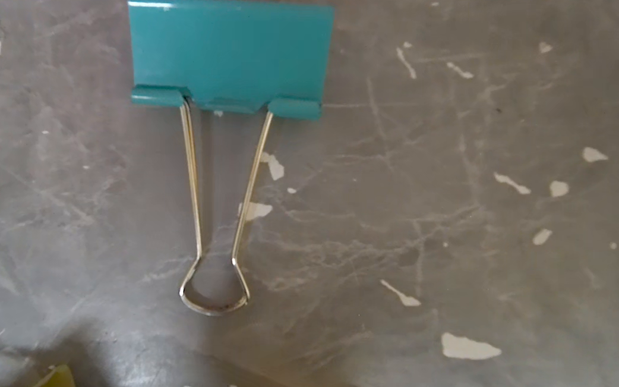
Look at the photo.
Work out which of the spot at pixel (473,259) and the spot at pixel (275,81) is closer to the camera. Format: JSON
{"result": "spot at pixel (275,81)"}

How far is the spot at pixel (12,241) from where the picture was taken (centimeters)? Format: JSON
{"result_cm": 10.6}

Measure the straight-line distance from the spot at pixel (473,259) to the spot at pixel (12,241). Give it in centimeters. Format: JSON
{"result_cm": 13.5}

